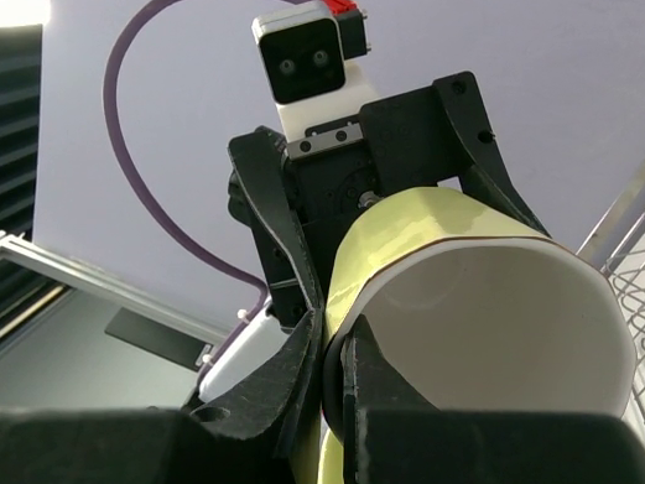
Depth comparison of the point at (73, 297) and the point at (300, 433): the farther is the point at (73, 297).
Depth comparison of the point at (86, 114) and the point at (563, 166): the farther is the point at (86, 114).
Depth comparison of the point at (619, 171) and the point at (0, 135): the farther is the point at (0, 135).
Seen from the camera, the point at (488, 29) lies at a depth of 57 centimeters.
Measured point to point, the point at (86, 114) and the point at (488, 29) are 59 centimeters apart.
